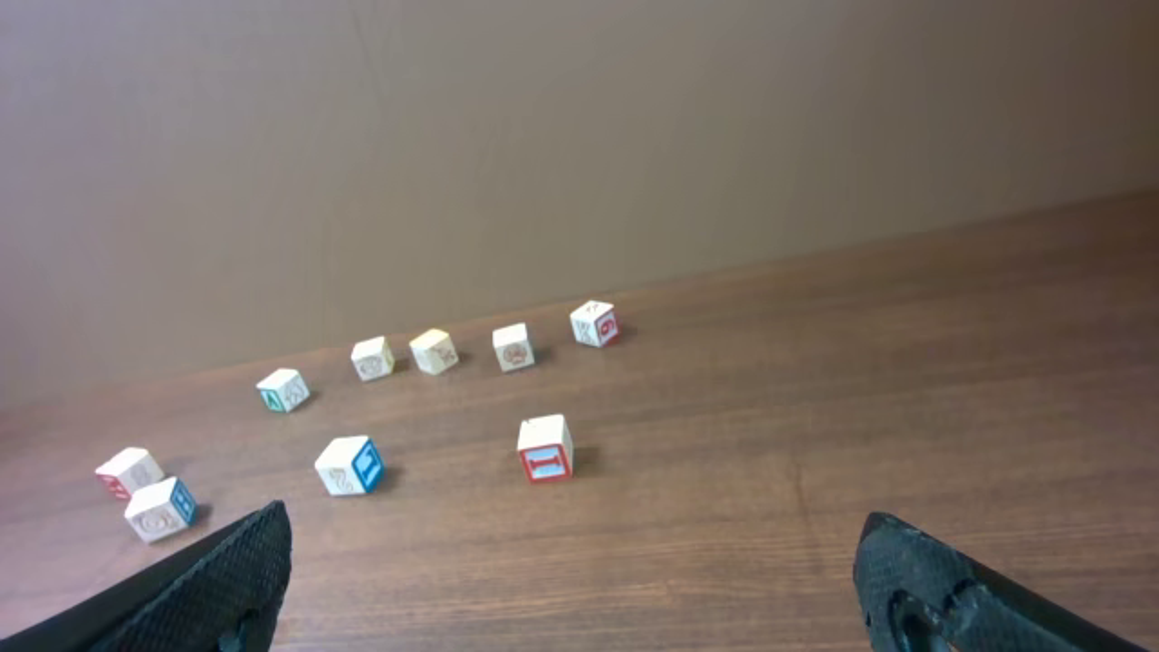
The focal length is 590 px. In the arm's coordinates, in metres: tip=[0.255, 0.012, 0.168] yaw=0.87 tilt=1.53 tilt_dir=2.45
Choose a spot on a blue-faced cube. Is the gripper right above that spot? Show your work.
Blue-faced cube: pixel (352, 468)
Going straight down, the gripper lands: below the image
Offset right in the image ≈ -0.197 m
Offset up in the image ≈ 0.250 m
Image right, in the arm's axes = (cos(yaw), sin(yaw)) = (cos(0.87), sin(0.87)) = (0.645, 0.764)
Image up, in the arm's axes = (-sin(yaw), cos(yaw)) = (-0.764, 0.645)
Move = offset right · image right + offset up · image up = -0.197 · (0.645, 0.764) + 0.250 · (-0.764, 0.645) = (-0.318, 0.011) m
Target = tip + move = (0.255, 0.012) + (-0.318, 0.011) = (-0.063, 0.023) m
Distance to move = √((-0.318)² + 0.011²) = 0.318 m
Lined up (within 0.02 m)? 0.318 ≥ 0.02, so no
